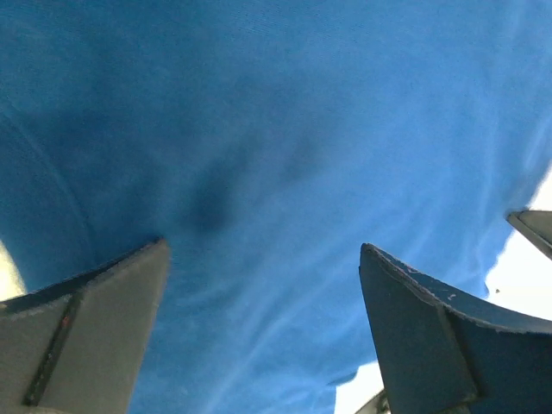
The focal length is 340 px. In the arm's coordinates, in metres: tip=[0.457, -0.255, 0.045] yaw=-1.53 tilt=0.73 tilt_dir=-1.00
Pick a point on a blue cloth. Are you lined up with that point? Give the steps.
Blue cloth: at (272, 135)
Going straight down, the gripper lands at: (230, 222)
Offset right in the image ≈ 0.026 m
Offset up in the image ≈ 0.040 m
Image right, in the arm's axes = (cos(yaw), sin(yaw)) = (cos(-1.53), sin(-1.53)) = (0.041, -0.999)
Image up, in the arm's axes = (-sin(yaw), cos(yaw)) = (0.999, 0.041)
Move = offset right · image right + offset up · image up = 0.026 · (0.041, -0.999) + 0.040 · (0.999, 0.041) = (0.041, -0.024) m
New position = tip + move = (0.457, -0.255) + (0.041, -0.024) = (0.498, -0.279) m
Length of the move = √(0.041² + (-0.024)²) = 0.048 m
Lined up (within 0.02 m)? 0.048 ≥ 0.02, so no
